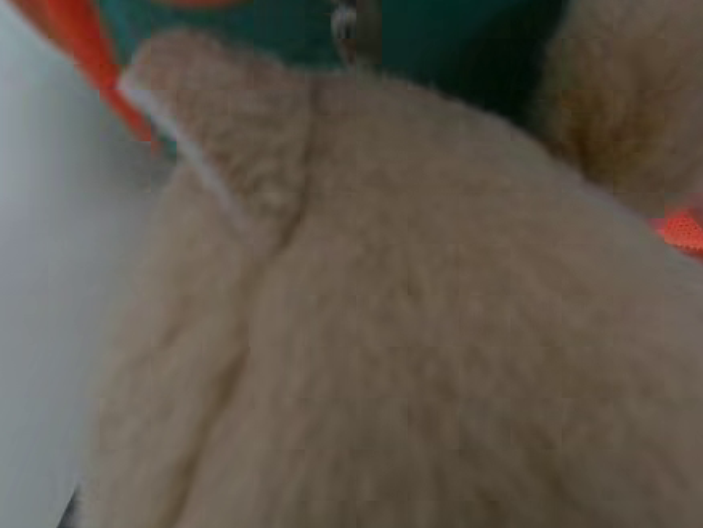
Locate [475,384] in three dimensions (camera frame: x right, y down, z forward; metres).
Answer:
(0.010, 0.010, 0.053)

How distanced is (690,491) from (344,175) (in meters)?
0.039

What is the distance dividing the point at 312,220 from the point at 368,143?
0.010m

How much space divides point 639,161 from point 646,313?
27mm

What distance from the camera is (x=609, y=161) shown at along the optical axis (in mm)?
74

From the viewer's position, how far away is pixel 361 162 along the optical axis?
0.204 ft

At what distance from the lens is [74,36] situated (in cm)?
9.2

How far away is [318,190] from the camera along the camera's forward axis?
61 mm

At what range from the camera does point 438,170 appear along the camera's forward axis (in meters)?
0.063

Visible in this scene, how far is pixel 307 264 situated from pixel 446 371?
0.016m

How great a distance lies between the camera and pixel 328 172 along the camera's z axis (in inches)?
2.43

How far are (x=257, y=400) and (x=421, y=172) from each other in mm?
27

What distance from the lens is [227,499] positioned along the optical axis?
2.10 inches

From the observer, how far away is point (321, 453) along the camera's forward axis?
0.052 meters

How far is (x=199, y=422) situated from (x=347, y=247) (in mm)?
20

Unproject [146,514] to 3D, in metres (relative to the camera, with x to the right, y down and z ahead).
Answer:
(-0.018, 0.022, 0.055)

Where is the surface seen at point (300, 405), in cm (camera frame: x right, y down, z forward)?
(-0.4, 1.2, 5.4)

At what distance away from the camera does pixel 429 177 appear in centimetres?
6.3
